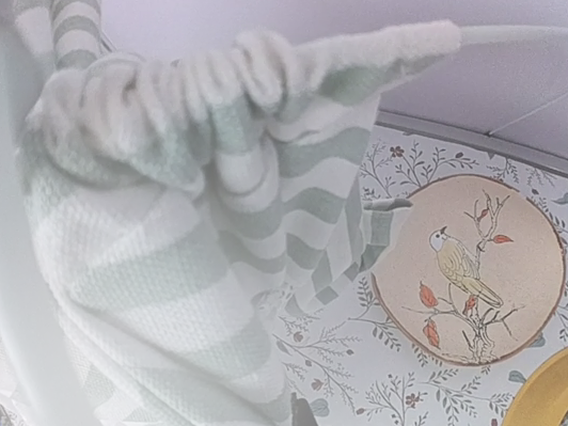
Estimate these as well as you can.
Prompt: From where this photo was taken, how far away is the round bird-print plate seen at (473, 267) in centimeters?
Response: 32.8 cm, roughly.

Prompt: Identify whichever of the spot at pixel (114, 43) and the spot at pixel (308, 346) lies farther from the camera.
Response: It's the spot at pixel (114, 43).

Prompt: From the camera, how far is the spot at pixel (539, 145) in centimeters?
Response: It's 37.8 cm away.

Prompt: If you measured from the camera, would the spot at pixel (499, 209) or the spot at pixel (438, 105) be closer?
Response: That's the spot at pixel (499, 209).

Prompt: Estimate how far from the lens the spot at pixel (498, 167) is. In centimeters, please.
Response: About 38.1 cm.

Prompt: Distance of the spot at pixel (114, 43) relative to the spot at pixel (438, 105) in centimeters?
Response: It's about 67.1 cm.

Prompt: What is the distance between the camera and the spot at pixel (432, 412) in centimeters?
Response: It's 28.5 cm away.

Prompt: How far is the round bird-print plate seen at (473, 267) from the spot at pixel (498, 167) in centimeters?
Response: 13.8 cm or so.

